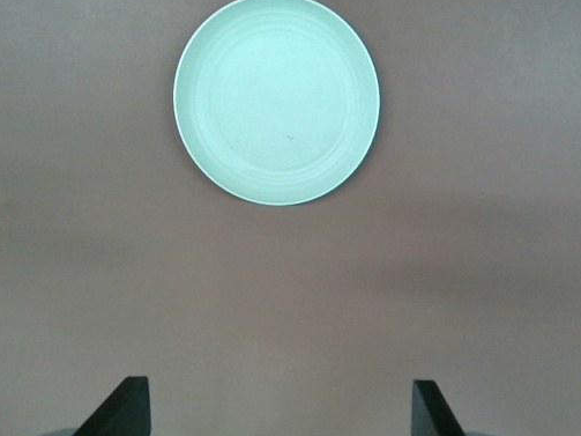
Prompt: distance gripper fingertips→the green plate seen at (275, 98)?
Response: The gap is 0.403 meters.

